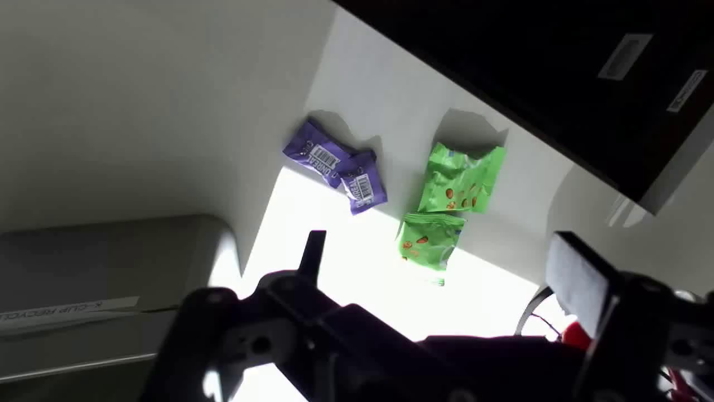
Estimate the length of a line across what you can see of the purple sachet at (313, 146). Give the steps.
Real span ≈ 5.7 cm
Endpoints: (295, 134), (339, 164)
Apparent span = √((339 - 295)² + (164 - 134)²) = 53 px
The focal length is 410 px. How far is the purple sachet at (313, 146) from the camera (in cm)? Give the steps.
Depth = focal length × real span / apparent span = 410 × 5.7 / 53 = 44.1 cm
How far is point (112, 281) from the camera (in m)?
0.336
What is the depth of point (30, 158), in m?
0.385
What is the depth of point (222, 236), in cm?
42.6
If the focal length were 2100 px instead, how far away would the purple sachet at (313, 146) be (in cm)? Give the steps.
Depth = focal length × real span / apparent span = 2100 × 5.7 / 53 = 225.8 cm
